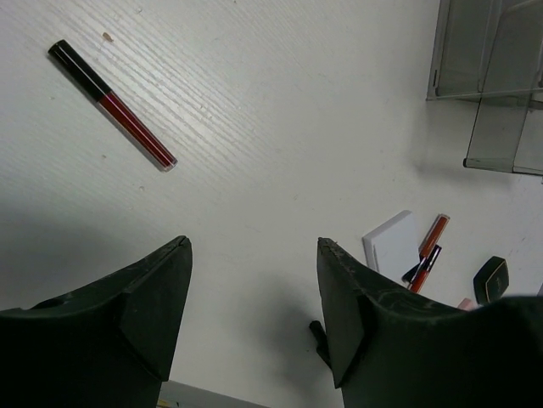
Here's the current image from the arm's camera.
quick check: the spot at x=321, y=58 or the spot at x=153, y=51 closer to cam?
Of the spot at x=321, y=58 and the spot at x=153, y=51, the lower depth value goes to the spot at x=153, y=51.
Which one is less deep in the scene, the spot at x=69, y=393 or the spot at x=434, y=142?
In the comparison between the spot at x=69, y=393 and the spot at x=434, y=142, the closer to the camera is the spot at x=69, y=393.
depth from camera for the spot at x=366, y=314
Relative to the camera, the spot at x=366, y=314 sits at a depth of 7.4 cm.
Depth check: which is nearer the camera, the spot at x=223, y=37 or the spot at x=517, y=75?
Of the spot at x=517, y=75 and the spot at x=223, y=37, the one nearer the lens is the spot at x=223, y=37.
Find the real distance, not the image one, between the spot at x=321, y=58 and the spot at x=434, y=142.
Between the spot at x=321, y=58 and the spot at x=434, y=142, the distance is 20.1 cm.
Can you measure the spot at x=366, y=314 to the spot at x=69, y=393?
The real-world distance between the spot at x=366, y=314 and the spot at x=69, y=393 is approximately 6.3 cm.
